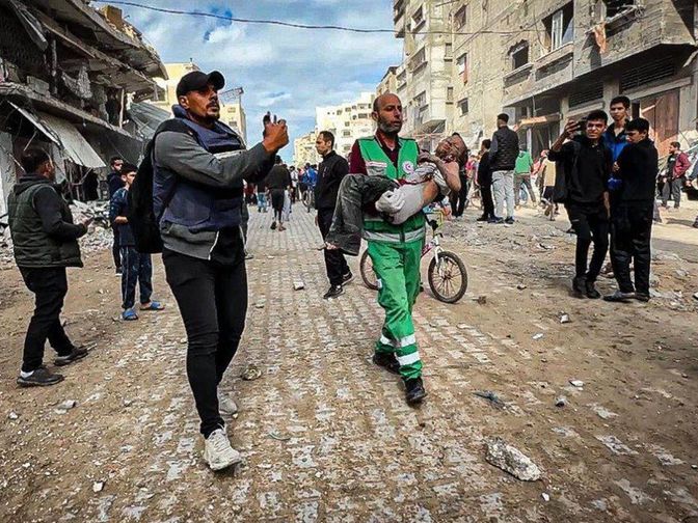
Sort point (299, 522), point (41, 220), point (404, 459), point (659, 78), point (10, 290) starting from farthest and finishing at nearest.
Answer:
point (659, 78)
point (10, 290)
point (41, 220)
point (404, 459)
point (299, 522)

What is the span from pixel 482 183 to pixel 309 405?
10.1 meters

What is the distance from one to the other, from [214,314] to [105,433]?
121 cm

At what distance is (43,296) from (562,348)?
4.22 metres

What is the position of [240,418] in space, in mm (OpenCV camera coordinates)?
(-677, 980, 3116)

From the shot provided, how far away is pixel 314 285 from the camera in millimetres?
7162

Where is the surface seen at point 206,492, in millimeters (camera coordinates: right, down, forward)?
(-683, 1103, 2383)

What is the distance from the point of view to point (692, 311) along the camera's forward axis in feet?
17.2

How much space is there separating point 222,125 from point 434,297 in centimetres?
395

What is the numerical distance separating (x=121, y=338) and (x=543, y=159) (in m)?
14.8

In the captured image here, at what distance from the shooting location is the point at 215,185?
2352mm

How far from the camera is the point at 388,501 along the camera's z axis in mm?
2306

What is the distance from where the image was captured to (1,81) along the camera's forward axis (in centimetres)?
1297

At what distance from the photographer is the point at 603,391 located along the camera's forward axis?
340 centimetres

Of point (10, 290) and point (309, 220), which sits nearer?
point (10, 290)

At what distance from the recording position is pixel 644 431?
289 centimetres

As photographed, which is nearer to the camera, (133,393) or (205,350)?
(205,350)

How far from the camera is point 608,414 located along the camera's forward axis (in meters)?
3.09

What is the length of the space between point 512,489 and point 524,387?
1.21 meters

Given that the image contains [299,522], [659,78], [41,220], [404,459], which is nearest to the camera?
[299,522]

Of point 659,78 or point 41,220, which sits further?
point 659,78

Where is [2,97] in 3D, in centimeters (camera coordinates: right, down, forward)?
(-934, -444, 1323)

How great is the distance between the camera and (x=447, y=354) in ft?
13.6
